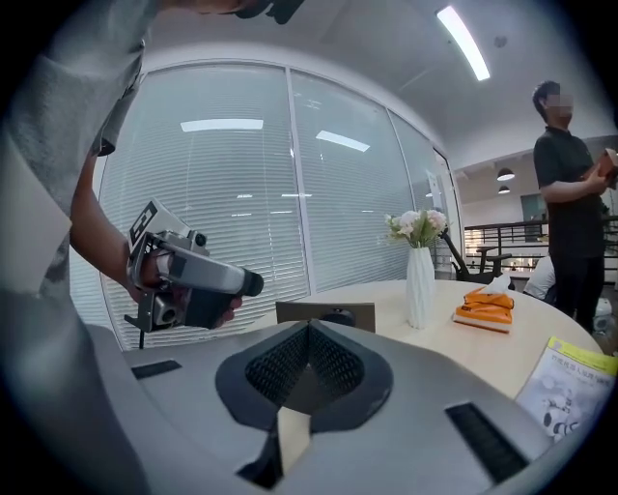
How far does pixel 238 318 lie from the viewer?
0.597 meters

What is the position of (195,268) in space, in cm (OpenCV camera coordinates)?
(-9.9, 1.6, 10.7)

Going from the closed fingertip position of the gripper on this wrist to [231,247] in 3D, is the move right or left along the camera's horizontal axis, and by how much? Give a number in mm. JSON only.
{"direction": "left", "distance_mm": 343}

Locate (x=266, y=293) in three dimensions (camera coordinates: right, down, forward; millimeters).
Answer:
(-205, 206, 654)

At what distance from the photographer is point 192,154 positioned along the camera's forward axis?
0.514 meters

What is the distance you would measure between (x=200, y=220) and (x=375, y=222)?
100.2 cm

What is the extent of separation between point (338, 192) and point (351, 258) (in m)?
0.394

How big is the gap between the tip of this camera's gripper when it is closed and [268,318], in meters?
0.484

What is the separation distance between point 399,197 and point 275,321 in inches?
49.32

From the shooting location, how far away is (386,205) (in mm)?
1001

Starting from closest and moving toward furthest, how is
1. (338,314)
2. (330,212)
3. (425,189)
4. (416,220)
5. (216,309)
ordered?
1. (216,309)
2. (338,314)
3. (416,220)
4. (330,212)
5. (425,189)

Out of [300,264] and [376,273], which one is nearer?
[300,264]

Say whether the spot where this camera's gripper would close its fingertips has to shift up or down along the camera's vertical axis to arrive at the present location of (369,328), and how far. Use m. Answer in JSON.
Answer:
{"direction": "down", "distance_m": 0.053}

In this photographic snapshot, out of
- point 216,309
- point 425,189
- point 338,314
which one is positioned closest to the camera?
point 216,309

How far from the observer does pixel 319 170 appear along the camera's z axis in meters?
0.772

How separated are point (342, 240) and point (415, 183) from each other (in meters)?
1.148

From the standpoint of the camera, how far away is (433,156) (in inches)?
61.49

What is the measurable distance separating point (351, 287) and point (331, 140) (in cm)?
91.0

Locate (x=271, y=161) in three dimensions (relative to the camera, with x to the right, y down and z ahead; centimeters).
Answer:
(-20.0, -44.8, 67.2)

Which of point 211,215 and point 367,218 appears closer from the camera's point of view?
point 211,215

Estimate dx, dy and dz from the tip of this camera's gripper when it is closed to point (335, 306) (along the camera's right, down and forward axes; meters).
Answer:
(0.042, 0.028, 0.090)

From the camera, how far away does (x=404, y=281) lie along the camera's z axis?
68.5cm

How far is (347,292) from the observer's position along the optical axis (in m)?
0.680

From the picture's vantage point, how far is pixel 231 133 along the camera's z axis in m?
0.585

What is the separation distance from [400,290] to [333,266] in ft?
1.174

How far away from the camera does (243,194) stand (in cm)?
62.2

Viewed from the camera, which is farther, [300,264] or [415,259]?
[300,264]
